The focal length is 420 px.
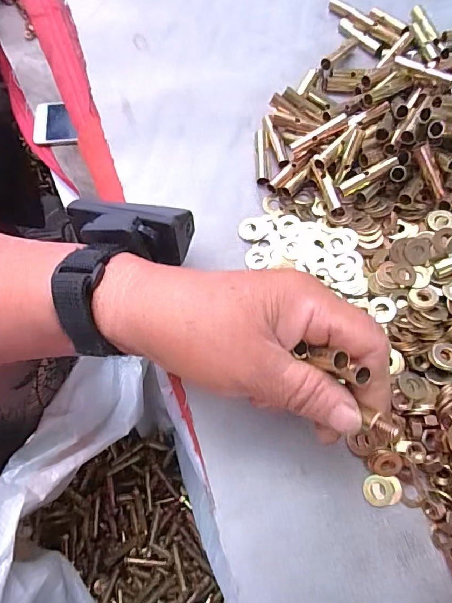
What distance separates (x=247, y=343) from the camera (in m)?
0.181

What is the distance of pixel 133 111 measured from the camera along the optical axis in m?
0.325

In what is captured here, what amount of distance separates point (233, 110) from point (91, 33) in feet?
0.422

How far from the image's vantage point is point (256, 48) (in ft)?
1.163

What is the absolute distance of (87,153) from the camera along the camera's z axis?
32.9 cm

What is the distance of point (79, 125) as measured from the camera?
0.343m

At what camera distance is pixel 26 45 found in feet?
2.127

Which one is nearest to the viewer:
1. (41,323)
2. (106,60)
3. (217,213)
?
(41,323)

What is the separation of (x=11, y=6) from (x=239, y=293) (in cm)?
76.1

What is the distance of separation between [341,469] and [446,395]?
0.242 feet

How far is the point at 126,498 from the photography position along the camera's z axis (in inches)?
21.21

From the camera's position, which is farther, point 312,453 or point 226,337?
point 312,453

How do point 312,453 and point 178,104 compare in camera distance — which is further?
point 178,104

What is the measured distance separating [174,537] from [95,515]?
0.115 m

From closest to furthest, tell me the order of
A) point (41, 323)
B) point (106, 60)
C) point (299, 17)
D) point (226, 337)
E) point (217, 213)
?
1. point (226, 337)
2. point (41, 323)
3. point (217, 213)
4. point (106, 60)
5. point (299, 17)

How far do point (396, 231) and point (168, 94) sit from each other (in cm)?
20.3

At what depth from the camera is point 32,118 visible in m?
0.613

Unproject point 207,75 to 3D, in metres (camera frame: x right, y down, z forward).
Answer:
(-0.015, -0.181, 0.339)

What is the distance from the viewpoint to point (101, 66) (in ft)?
1.086

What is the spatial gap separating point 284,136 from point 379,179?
7.9cm

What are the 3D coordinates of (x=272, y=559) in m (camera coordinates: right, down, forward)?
(0.025, 0.139, 0.225)

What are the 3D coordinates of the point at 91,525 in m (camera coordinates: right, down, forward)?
(-0.173, 0.287, 0.544)

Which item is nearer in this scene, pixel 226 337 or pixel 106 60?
pixel 226 337
